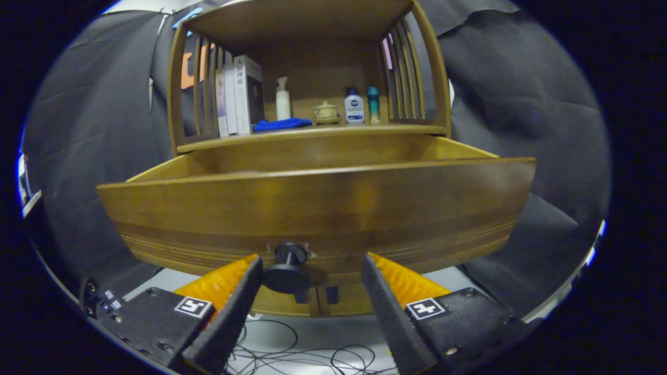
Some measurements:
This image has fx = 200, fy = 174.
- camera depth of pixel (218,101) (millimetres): 441
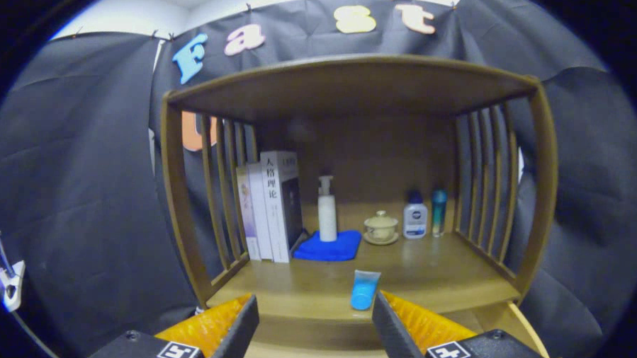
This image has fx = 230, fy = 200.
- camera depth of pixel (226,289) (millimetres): 338
